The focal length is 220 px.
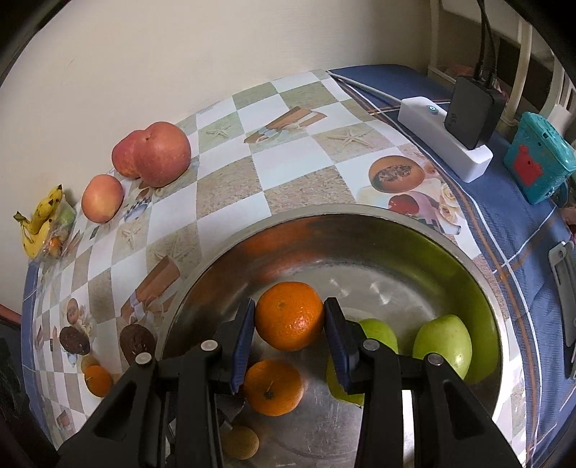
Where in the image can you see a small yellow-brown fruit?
(240, 443)

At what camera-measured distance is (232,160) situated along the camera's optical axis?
0.731 ft

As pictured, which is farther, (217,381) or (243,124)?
(243,124)

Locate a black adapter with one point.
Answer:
(464, 118)

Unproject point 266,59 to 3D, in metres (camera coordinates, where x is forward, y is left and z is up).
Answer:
(0.263, 0.033, 0.308)

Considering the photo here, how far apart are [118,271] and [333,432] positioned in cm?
25.8

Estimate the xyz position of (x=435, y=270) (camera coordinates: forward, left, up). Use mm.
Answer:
(119, -96, -15)

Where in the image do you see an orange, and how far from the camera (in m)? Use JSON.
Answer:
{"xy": [290, 316], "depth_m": 0.106}

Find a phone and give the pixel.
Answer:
[567, 295]

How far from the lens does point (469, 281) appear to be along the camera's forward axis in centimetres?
10.1

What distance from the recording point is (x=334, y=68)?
29.8 centimetres

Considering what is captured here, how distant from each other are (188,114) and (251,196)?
0.265 meters

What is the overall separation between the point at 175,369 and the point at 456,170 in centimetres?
26.4

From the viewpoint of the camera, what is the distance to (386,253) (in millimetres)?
137

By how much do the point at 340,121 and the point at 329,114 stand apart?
2.2 cm

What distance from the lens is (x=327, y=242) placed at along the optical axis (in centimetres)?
14.7

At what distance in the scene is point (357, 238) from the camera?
0.141 m

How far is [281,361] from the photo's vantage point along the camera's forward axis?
4.72 inches

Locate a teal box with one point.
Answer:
[536,154]

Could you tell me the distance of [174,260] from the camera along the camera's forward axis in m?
0.182

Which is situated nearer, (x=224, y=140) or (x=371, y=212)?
(x=371, y=212)

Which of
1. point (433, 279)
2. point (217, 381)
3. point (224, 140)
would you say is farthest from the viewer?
point (224, 140)
